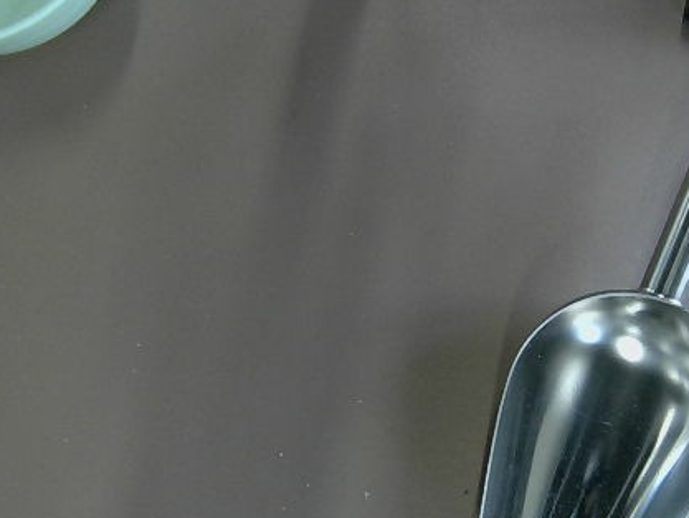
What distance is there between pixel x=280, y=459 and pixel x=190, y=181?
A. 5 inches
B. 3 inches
A
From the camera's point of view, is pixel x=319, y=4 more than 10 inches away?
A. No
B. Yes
B
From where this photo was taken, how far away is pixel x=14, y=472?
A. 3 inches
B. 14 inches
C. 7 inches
B
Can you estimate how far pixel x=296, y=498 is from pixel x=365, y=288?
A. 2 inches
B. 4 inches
B
